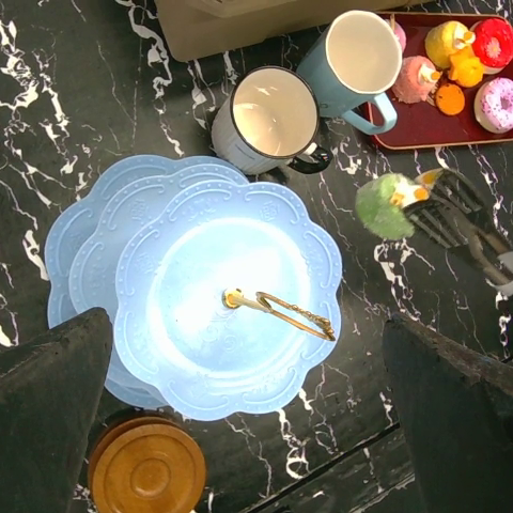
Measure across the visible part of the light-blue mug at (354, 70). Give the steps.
True size: about 9.9 cm
Edges: (300, 65), (398, 75)
Apparent size = sqrt((398 - 300)^2 + (75 - 65)^2) = 99 px
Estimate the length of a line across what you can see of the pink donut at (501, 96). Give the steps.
True size: about 7.0 cm
Edges: (500, 78), (500, 133)
Apparent size = 133 - 78 = 55 px
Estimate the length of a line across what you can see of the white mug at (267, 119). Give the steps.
True size: about 10.3 cm
Edges: (213, 121), (317, 119)
Apparent size = sqrt((317 - 213)^2 + (121 - 119)^2) = 104 px
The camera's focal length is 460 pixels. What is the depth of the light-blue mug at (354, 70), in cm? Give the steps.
Depth = focal length * true size / apparent size = 460 * 9.9 / 99 = 46.0 cm
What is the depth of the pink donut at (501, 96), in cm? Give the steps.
Depth = focal length * true size / apparent size = 460 * 7.0 / 55 = 58.5 cm
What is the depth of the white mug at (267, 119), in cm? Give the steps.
Depth = focal length * true size / apparent size = 460 * 10.3 / 104 = 45.6 cm
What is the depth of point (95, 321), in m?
0.134
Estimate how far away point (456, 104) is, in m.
0.600
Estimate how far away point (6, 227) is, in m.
0.450
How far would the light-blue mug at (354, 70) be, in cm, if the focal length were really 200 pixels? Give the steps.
Depth = focal length * true size / apparent size = 200 * 9.9 / 99 = 20.0 cm
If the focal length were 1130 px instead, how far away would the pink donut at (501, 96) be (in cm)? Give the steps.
Depth = focal length * true size / apparent size = 1130 * 7.0 / 55 = 143.8 cm
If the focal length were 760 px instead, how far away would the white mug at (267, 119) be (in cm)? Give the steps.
Depth = focal length * true size / apparent size = 760 * 10.3 / 104 = 75.3 cm
